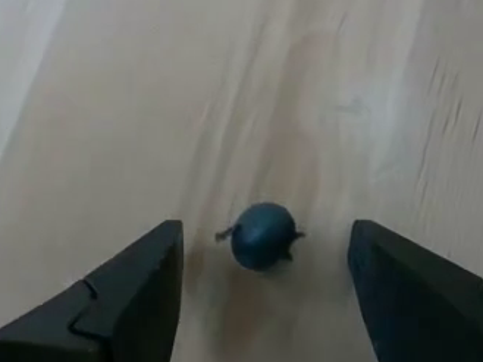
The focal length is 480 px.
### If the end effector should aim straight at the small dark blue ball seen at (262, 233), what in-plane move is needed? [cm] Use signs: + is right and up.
-0.4, 0.6

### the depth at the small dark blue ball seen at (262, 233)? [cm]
10.1

